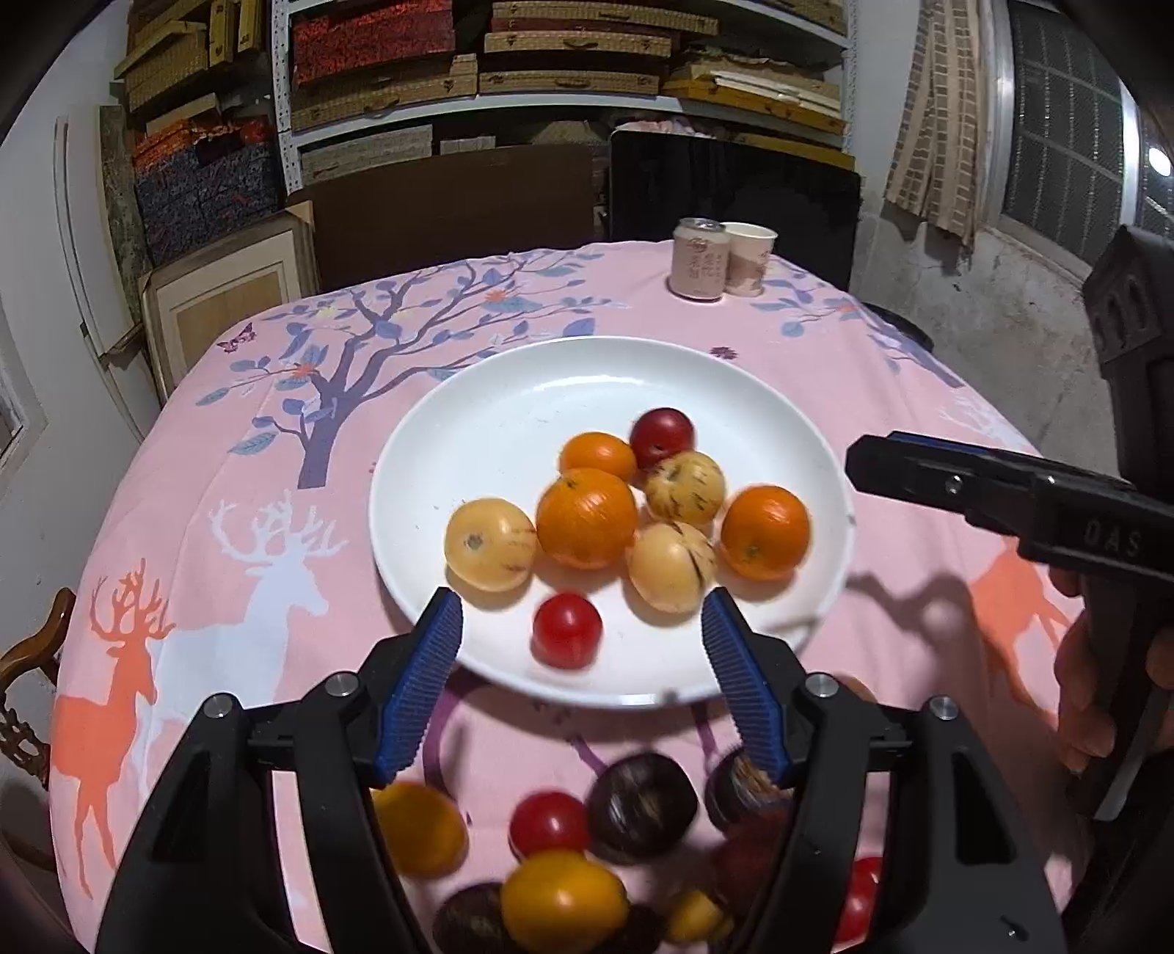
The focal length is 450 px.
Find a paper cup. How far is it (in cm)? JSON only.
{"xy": [749, 257], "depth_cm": 46.1}
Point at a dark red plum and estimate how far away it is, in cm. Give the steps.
Position in the image: (662, 437)
Opposite edges: (632, 449), (690, 420)
Size in the image = sqrt((690 - 632)**2 + (449 - 420)**2) = 65 px
Actual size ~ 3.5 cm
Distance from the camera = focal length * actual size / size in the image = 450 * 3.5 / 65 = 24.2 cm
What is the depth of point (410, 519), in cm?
22.3
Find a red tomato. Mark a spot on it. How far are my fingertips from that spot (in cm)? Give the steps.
Where the fingertips would meet: pixel (579, 601), depth ~ 13.1 cm
Red tomato: pixel (567, 630), depth ~ 17.0 cm
Forward = object depth - fingertip depth = 17.0 - 13.1 = 3.9 cm
Right of the fingertips ~ -0.5 cm
Down from the fingertips ~ 2.2 cm
Straight-line distance = sqrt(forward**2 + right**2 + down**2) = sqrt(3.9**2 + (-0.5)**2 + 2.2**2) = 4.5 cm
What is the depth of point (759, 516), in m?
0.19
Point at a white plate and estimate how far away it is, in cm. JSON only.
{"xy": [514, 412], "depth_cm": 29.7}
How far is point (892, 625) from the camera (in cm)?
18.9
